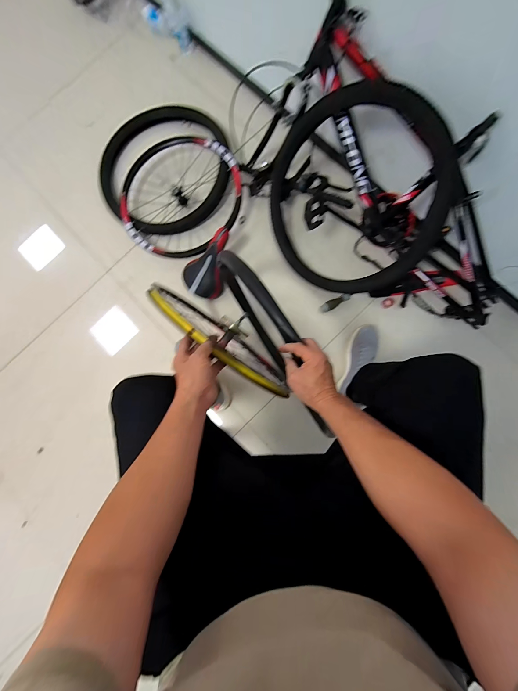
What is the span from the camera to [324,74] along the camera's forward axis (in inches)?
28.07

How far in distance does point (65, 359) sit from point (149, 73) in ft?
4.001

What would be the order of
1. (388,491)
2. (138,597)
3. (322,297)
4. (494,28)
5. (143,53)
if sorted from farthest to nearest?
(143,53)
(322,297)
(494,28)
(388,491)
(138,597)

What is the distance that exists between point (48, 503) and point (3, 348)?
617 mm

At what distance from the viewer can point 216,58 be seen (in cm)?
110.5

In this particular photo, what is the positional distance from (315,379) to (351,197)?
0.656 meters

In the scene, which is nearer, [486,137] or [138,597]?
[138,597]

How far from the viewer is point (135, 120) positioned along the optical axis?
3.295 feet

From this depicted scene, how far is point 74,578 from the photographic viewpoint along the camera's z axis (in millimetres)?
252

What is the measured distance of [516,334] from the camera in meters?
0.904

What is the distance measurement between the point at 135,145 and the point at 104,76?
361mm

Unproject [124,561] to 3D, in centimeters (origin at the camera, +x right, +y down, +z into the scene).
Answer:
(-12.8, 20.5, 25.5)

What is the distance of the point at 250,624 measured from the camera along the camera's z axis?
258 millimetres

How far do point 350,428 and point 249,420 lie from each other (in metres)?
0.597

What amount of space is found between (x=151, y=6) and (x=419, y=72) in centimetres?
110.3

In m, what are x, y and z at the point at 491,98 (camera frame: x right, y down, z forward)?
(0.552, -0.585, 0.638)

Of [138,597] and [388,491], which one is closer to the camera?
[138,597]

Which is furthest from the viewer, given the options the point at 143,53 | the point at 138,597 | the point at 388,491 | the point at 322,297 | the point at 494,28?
the point at 143,53

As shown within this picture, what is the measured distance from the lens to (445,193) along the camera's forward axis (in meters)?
0.641

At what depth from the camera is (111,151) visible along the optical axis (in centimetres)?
102.7

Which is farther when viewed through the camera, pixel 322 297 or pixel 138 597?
pixel 322 297

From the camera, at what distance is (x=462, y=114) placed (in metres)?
0.689

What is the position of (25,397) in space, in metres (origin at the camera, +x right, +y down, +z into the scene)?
(-0.885, 0.197, 1.020)
